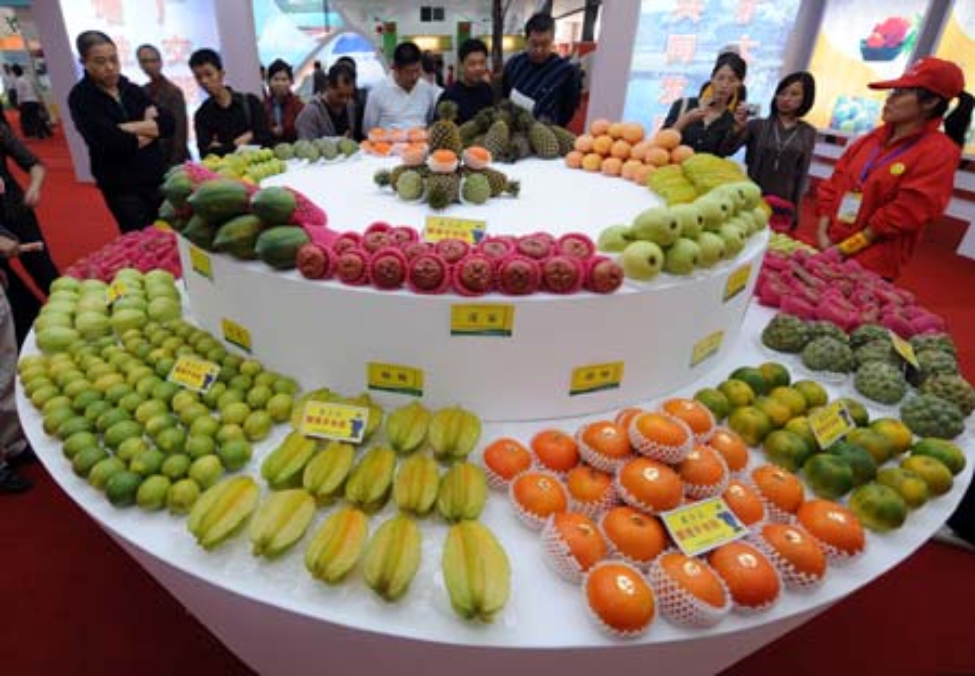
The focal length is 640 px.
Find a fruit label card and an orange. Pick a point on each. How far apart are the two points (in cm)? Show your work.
Fruit label card: pixel (703, 525), depth ≈ 78.4 cm
Orange: pixel (620, 596), depth ≈ 69.5 cm
Difference across the image ≈ 12.9 cm
Depth difference = 78.4 - 69.5 = 8.9 cm
Straight-line distance = √(difference across the image² + depth difference²) = √(12.9² + 8.9²) = 15.7 cm
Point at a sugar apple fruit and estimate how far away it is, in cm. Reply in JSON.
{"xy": [932, 417], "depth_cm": 101.8}
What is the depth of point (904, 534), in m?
0.86
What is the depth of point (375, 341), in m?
0.94
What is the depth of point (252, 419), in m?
0.93
